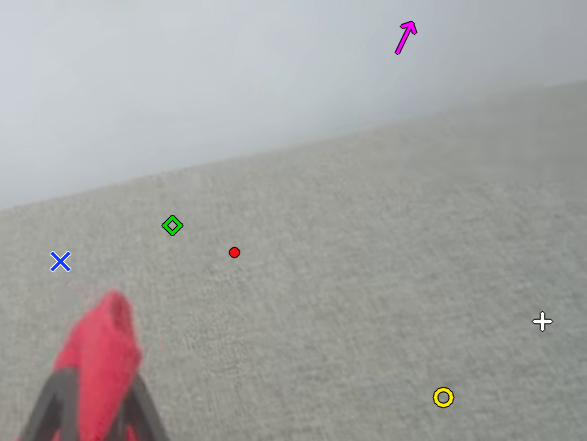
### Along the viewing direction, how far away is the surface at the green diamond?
29.3 centimetres

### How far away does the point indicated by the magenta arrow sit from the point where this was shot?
47.2 centimetres

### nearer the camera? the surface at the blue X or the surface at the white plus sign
the surface at the white plus sign

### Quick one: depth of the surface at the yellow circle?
20.5 centimetres

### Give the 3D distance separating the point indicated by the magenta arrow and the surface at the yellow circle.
31.8 centimetres

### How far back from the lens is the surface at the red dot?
27.1 centimetres

